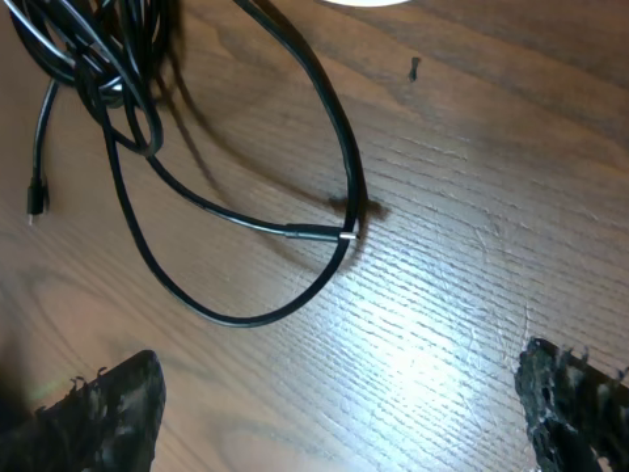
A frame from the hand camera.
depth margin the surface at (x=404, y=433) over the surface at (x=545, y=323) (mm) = 44
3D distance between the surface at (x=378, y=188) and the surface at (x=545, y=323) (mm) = 83
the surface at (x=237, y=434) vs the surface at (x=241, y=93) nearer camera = surface at (x=241, y=93)
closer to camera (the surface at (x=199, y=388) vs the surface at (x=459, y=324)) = surface at (x=459, y=324)
